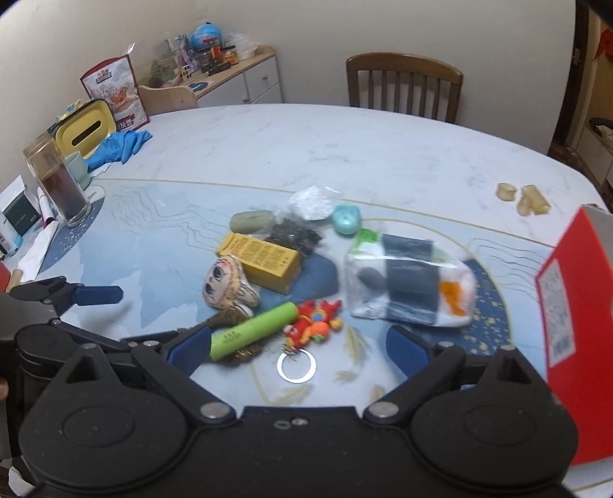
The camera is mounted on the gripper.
Query: farther from camera: the green tube seen at column 255, row 329 or the yellow tissue box seen at column 86, row 128?
Result: the yellow tissue box
Query: farther from camera: the spot at pixel column 354, row 368 or the spot at pixel column 430, row 149?
Result: the spot at pixel column 430, row 149
Query: farther from camera: the spot at pixel column 423, row 74 or the spot at pixel column 341, row 388?
Result: the spot at pixel column 423, row 74
Query: farther from camera: the spot at pixel column 326, row 269 or the spot at pixel column 249, row 370?
Result: the spot at pixel column 326, row 269
Query: Judge whether the spot at pixel column 328, row 204 lies more than 17 centimeters away from the camera. (yes/no)
Result: yes
Query: Estimate the true distance between the yellow tissue box seen at column 86, row 128 and the spot at pixel column 423, row 74. Answer in cm.
Result: 113.5 centimeters
